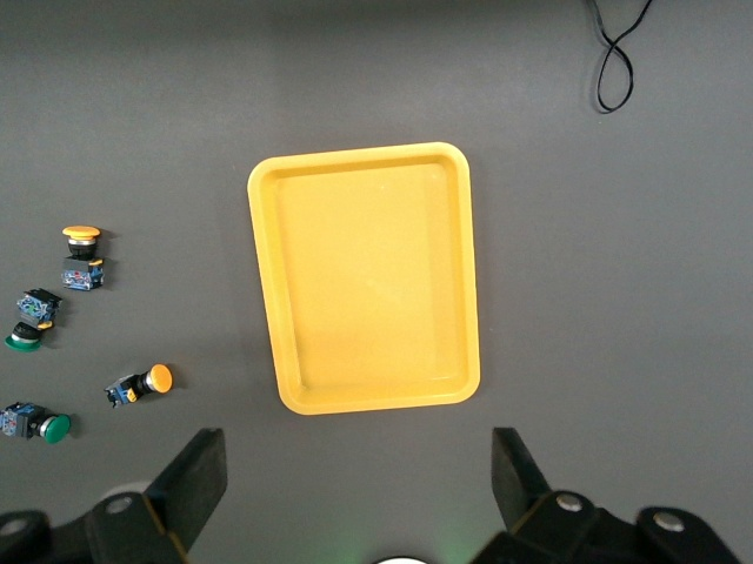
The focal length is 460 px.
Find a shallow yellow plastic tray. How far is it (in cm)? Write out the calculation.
Location: (365, 229)
Edge pixels: (356, 150), (378, 408)
Size in pixels = √((378 − 356)² + (408 − 150)²) = 259 px
Real size ≈ 33.2 cm
Distance from the camera = focal length × real size / size in pixels = 460 × 33.2 / 259 = 59.0 cm
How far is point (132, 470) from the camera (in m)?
0.668
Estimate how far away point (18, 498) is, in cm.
68.1
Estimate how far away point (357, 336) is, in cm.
61.3
